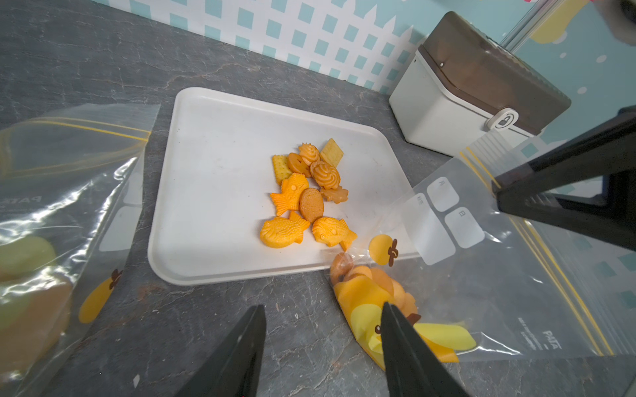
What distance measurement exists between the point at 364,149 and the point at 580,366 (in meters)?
0.478

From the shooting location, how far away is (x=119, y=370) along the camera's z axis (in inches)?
6.20

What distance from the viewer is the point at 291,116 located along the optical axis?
0.399 metres

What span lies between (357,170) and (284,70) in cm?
27.4

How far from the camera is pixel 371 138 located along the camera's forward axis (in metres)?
0.473

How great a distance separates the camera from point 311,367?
205 millimetres

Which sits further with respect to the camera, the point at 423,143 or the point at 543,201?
the point at 423,143

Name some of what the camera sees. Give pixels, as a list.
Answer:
- ziploc bag (481, 275)

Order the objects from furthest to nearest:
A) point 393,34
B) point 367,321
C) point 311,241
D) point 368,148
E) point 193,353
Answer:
point 393,34, point 368,148, point 311,241, point 367,321, point 193,353

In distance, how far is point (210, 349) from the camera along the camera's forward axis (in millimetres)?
183

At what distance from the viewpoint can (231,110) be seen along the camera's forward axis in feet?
1.135

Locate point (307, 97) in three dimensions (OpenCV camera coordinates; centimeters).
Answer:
(-2.9, -18.8, 46.6)

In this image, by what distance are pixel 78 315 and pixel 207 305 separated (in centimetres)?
8.1

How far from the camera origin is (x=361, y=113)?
525 millimetres

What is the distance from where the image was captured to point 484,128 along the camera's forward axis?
0.506m

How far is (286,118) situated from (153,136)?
197 millimetres

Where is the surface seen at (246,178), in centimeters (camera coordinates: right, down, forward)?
(-9.6, -1.7, 28.8)
